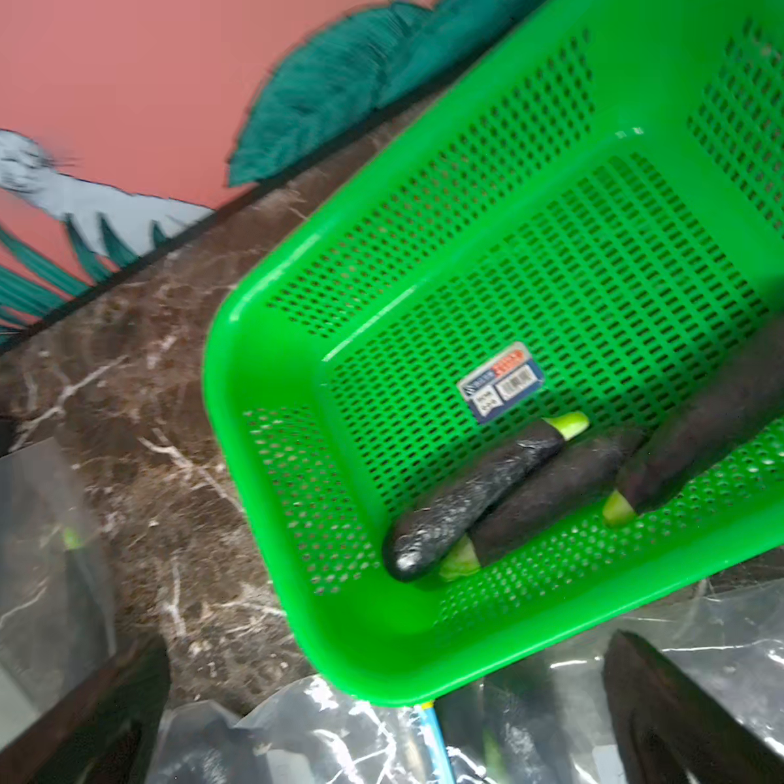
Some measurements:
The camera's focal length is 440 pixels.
### For alignment with the basket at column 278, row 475, what lateral step should the arm take?
73 millimetres left

### How far does the arm still need to advance before the fingertips are even with the basket?
187 millimetres

